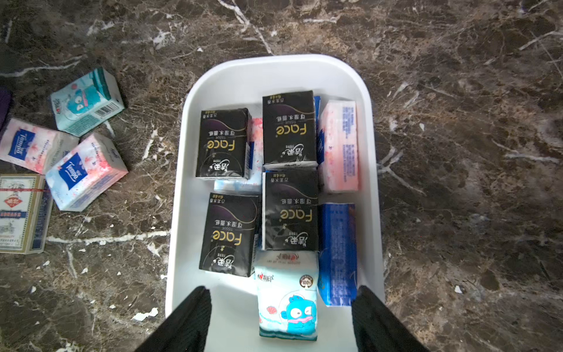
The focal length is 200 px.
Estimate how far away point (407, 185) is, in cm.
21.1
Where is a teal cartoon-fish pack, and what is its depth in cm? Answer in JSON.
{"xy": [288, 298], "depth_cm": 16.0}
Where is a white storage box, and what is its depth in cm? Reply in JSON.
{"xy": [274, 65], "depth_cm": 18.0}
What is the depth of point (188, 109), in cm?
17.8
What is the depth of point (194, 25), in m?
0.27
